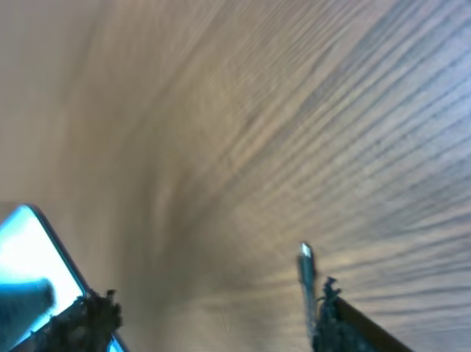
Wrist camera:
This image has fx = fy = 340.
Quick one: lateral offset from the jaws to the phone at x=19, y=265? 13.3 centimeters left
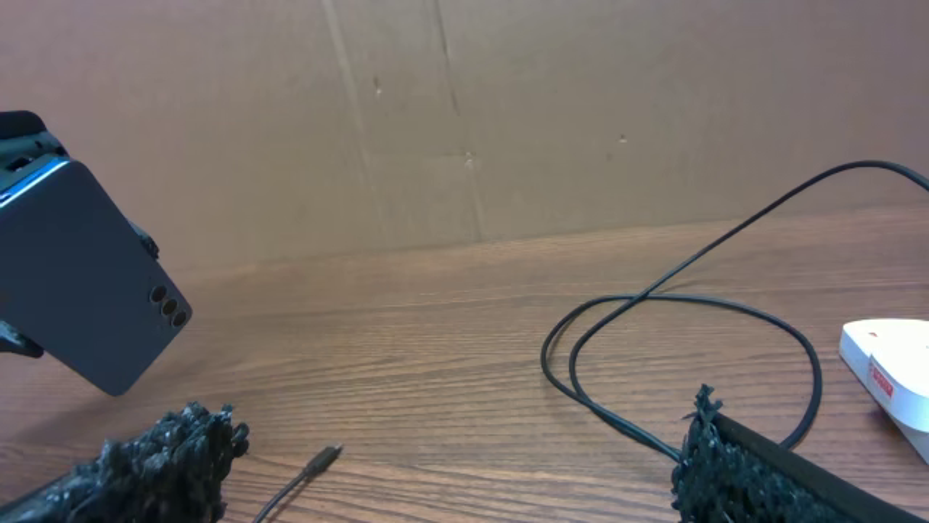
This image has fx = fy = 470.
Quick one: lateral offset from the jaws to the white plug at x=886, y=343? 27.6 centimeters right
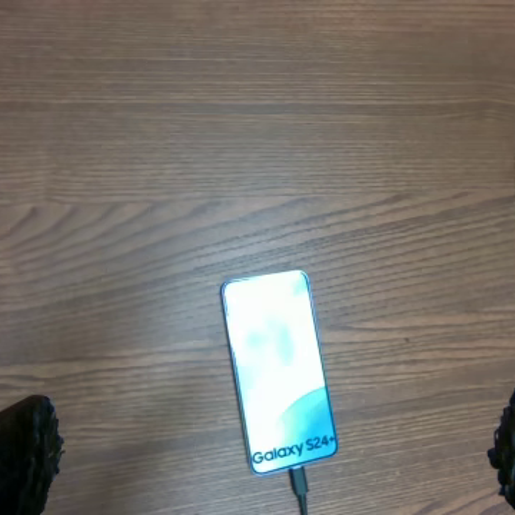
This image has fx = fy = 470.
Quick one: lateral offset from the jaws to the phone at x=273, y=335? 1.0 centimeters left
